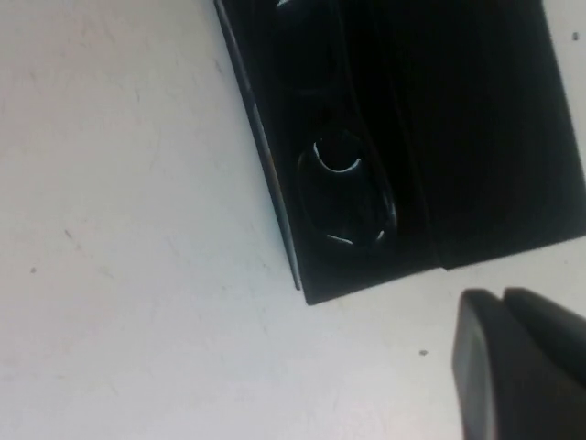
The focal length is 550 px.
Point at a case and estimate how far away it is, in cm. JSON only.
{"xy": [475, 137], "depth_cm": 23.3}
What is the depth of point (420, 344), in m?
0.29
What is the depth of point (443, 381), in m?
0.29
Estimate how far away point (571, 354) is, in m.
0.09
